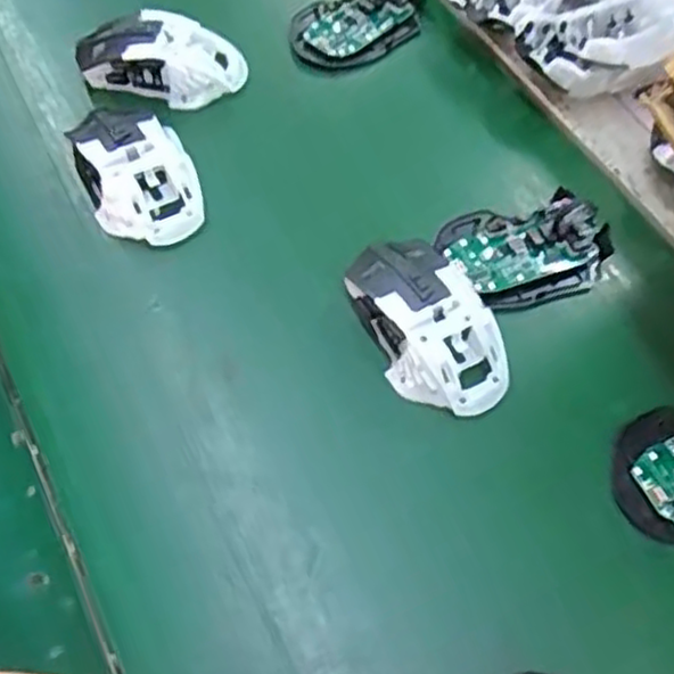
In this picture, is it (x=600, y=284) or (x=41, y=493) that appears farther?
(x=600, y=284)

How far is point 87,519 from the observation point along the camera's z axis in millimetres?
415

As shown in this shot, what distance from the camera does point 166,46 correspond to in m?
0.56

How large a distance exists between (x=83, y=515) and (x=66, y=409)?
2.58 inches

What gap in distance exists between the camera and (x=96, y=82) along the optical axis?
0.57m

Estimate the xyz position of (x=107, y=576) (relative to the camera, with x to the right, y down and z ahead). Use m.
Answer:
(-0.114, 0.119, 0.396)

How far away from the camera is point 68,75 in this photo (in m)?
0.57

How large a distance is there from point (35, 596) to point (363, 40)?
442mm

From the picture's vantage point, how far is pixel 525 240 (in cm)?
49.6

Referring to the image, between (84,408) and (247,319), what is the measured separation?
0.10m

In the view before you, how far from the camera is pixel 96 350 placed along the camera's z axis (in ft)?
1.53

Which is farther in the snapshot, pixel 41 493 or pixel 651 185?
pixel 651 185

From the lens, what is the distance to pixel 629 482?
0.42 metres

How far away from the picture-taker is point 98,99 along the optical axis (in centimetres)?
57.4

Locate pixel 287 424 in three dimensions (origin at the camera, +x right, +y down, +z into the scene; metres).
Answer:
(-0.027, 0.048, 0.441)

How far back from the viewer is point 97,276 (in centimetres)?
49.7

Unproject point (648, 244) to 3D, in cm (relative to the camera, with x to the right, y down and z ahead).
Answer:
(22.2, -6.6, 57.0)

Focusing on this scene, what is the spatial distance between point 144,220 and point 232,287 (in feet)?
0.23

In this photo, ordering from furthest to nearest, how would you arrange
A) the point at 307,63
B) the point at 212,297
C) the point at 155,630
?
the point at 307,63 → the point at 212,297 → the point at 155,630

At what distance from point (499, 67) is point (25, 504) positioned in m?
0.47

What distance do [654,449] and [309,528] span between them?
189 millimetres

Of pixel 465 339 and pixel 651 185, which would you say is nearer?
pixel 465 339

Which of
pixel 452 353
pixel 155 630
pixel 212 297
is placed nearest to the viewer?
pixel 155 630
